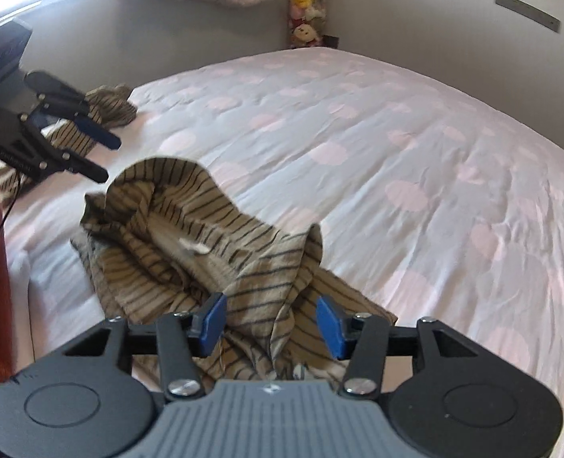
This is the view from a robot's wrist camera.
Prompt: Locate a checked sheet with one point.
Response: Not visible

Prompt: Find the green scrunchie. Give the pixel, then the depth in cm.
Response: Not in frame

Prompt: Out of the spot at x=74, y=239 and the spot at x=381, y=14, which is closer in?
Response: spot at x=74, y=239

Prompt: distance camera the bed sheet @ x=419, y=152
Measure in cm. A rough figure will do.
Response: 53

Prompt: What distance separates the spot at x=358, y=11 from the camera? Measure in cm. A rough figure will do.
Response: 156

